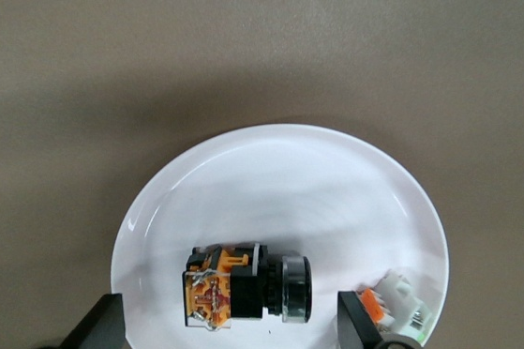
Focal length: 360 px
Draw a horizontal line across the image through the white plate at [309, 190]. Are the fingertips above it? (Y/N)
N
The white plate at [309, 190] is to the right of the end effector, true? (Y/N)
Y
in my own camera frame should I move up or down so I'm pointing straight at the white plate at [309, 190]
up
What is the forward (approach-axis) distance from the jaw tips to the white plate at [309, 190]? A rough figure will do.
4 centimetres
